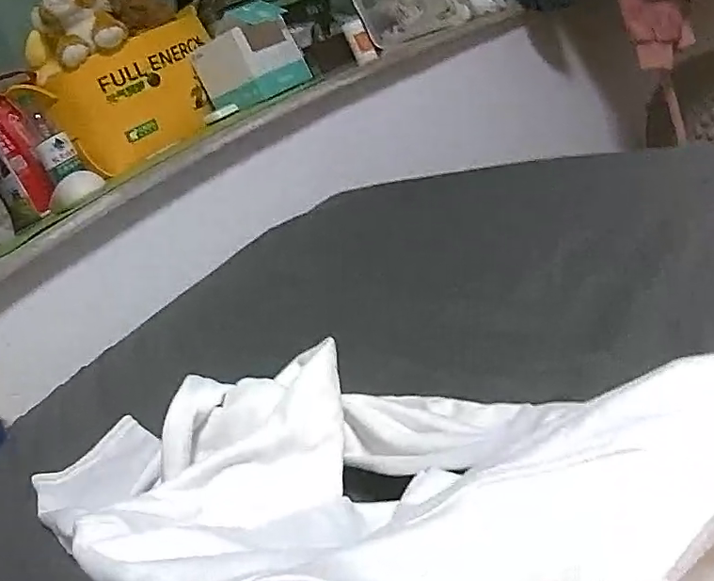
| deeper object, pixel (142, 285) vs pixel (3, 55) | Pixel (3, 55). |
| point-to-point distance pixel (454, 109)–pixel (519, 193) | 0.64m. |
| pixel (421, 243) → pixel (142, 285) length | 0.34m. |
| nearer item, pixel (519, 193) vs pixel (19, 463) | Pixel (19, 463). |
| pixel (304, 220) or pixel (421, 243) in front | Pixel (421, 243). |
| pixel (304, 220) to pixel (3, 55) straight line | 0.93m. |
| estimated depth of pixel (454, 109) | 1.30m. |
